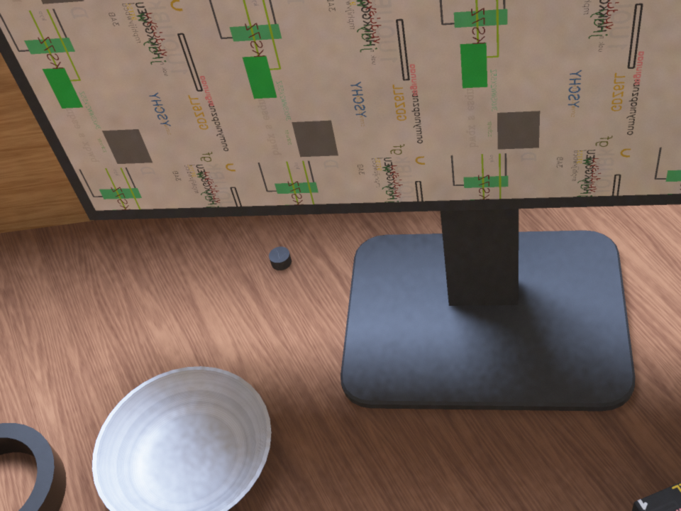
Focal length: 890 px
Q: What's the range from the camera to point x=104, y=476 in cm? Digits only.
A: 65.2
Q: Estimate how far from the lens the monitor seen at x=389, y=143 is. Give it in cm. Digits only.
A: 57.4
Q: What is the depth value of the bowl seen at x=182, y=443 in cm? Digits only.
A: 67.8
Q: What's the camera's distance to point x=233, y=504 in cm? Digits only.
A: 61.7
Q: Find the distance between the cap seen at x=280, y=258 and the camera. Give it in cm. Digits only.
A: 77.5
